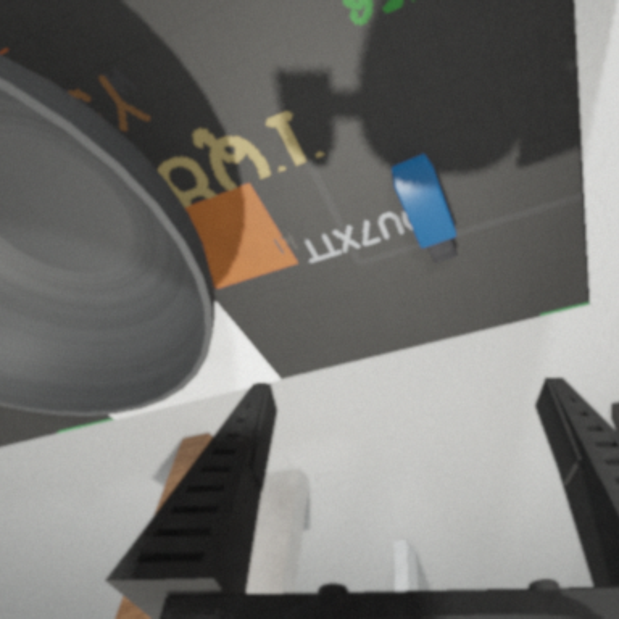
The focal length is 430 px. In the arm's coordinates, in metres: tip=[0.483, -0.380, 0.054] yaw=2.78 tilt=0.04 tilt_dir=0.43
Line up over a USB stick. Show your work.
USB stick: pixel (426, 207)
Spot straight below the gripper: (396, 214)
Offset right in the image ≈ 0.013 m
Offset up in the image ≈ 0.007 m
Image right, in the arm's axes = (cos(yaw), sin(yaw)) = (cos(2.78), sin(2.78)) = (-0.935, 0.354)
Image up, in the arm's axes = (-sin(yaw), cos(yaw)) = (-0.354, -0.935)
Move = offset right × image right + offset up × image up = 0.013 × (-0.935, 0.354) + 0.007 × (-0.354, -0.935) = (-0.015, -0.002) m
New position = tip + move = (0.483, -0.380) + (-0.015, -0.002) = (0.468, -0.382) m
Distance to move = √((-0.015)² + (-0.002)²) = 0.015 m
Lined up to begin with (within 0.02 m)? 0.015 < 0.02, so yes
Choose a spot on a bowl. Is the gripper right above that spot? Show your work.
Bowl: pixel (70, 255)
Spot straight below the gripper: (396, 214)
Offset right in the image ≈ -0.163 m
Offset up in the image ≈ -0.020 m
Image right, in the arm's axes = (cos(yaw), sin(yaw)) = (cos(2.78), sin(2.78)) = (-0.935, 0.354)
Image up, in the arm's axes = (-sin(yaw), cos(yaw)) = (-0.354, -0.935)
Move = offset right × image right + offset up × image up = -0.163 × (-0.935, 0.354) + (-0.020) × (-0.354, -0.935) = (0.159, -0.039) m
New position = tip + move = (0.483, -0.380) + (0.159, -0.039) = (0.642, -0.419) m
Distance to move = √(0.159² + (-0.039)²) = 0.164 m
Lined up (within 0.02 m)? 0.164 ≥ 0.02, so no
